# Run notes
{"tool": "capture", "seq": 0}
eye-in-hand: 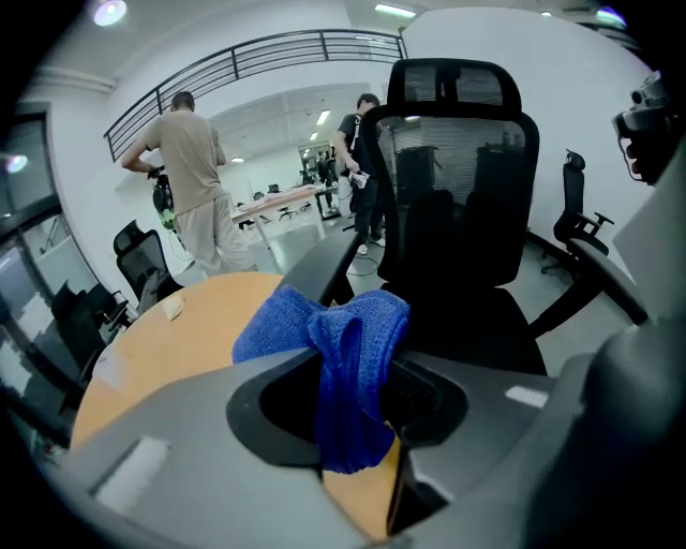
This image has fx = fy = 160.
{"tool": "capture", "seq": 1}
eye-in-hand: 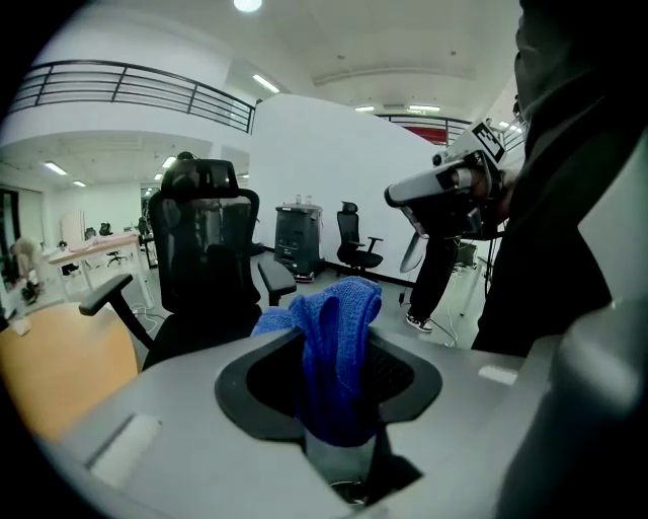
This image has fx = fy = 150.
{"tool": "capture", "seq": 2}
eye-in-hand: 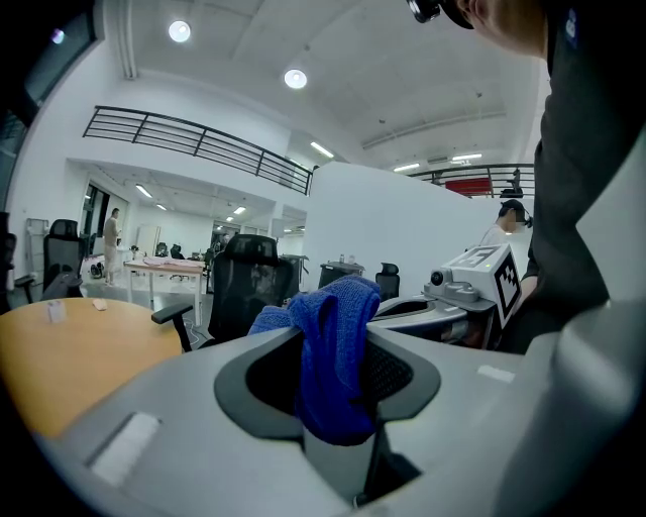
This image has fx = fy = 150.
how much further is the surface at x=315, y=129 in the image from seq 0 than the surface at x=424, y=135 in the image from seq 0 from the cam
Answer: ~383 centimetres
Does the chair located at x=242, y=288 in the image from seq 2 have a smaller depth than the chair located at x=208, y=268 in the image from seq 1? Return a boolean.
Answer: False
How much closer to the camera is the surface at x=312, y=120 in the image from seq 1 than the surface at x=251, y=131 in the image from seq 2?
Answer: 83 centimetres
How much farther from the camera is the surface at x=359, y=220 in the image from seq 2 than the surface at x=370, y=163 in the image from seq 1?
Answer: 79 centimetres
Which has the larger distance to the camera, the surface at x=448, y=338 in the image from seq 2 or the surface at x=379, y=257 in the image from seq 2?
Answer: The surface at x=379, y=257 in the image from seq 2
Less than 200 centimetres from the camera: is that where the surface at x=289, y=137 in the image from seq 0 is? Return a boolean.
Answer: False
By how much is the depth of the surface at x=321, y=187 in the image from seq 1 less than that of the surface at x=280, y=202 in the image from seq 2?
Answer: 123 centimetres
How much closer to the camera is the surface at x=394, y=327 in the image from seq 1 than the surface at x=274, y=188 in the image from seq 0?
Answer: 287 centimetres
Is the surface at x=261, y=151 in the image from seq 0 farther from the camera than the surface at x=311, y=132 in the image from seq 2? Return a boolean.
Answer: True
